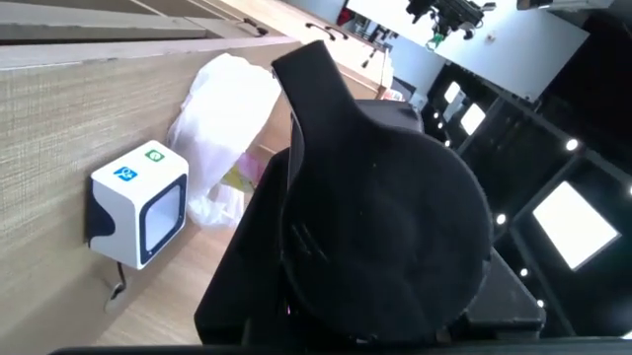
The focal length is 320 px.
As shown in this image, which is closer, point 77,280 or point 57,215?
point 57,215

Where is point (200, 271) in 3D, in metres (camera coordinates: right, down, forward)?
(-0.255, 0.211, 0.723)

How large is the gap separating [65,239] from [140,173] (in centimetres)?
10.3

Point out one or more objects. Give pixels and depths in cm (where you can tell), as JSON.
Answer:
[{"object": "packet", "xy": [240, 176]}, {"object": "scanner", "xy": [138, 206], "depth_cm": 32.4}]

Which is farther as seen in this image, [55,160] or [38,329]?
[38,329]

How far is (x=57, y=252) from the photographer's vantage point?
339mm

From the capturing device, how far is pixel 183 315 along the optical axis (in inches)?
24.75

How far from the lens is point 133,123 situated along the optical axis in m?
0.350

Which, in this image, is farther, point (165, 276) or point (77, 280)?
point (165, 276)

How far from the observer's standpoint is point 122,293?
1.797ft

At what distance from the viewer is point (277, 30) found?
93.1cm

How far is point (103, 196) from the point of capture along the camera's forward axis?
0.322 m

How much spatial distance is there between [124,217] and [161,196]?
0.043 m

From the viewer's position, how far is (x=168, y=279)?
673mm

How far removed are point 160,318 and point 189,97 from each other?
0.430 meters

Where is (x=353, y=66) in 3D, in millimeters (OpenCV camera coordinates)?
(111, -326, 944)

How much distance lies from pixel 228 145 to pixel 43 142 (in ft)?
0.625

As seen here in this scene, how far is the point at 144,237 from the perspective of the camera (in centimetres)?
35.7
